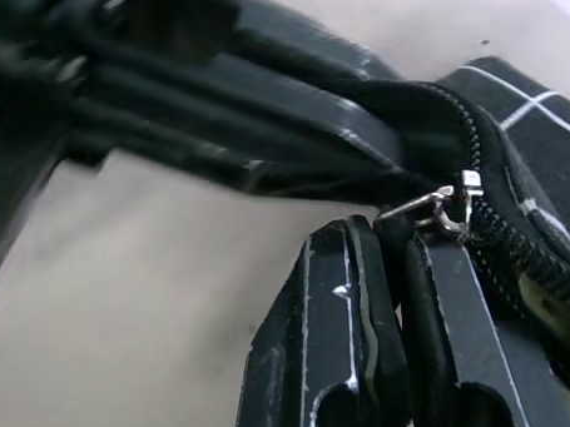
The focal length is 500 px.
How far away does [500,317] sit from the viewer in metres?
0.064

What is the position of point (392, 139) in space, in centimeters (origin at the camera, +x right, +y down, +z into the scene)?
(2.0, -1.4, 9.0)

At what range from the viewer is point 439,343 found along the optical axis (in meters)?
0.061

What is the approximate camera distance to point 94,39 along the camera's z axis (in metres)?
0.086

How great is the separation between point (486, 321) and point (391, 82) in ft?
0.157

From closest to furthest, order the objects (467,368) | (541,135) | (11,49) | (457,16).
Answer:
(467,368) < (11,49) < (541,135) < (457,16)

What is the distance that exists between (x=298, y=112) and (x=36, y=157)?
4.6 cm

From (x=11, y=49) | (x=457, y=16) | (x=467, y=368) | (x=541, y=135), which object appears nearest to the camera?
(x=467, y=368)

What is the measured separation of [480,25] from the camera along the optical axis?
0.580 feet

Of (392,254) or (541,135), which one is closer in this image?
(392,254)

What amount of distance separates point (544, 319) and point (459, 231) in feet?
0.057

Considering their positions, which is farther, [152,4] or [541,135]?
[541,135]

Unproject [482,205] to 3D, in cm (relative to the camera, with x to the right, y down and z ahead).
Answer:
(3.1, -0.1, 7.4)

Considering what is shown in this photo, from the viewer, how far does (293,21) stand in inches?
3.71

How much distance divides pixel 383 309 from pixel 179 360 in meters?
0.087

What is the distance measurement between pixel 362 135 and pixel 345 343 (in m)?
0.041

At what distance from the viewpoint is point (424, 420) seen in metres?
0.061

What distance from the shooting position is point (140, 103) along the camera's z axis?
0.088 m

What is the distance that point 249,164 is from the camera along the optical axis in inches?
3.54

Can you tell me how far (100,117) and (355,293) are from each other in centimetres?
5.5

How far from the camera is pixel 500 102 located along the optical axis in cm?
12.9

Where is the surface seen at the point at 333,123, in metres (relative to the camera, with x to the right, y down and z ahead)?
(0.009, -0.016, 0.089)

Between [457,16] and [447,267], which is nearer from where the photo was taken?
[447,267]
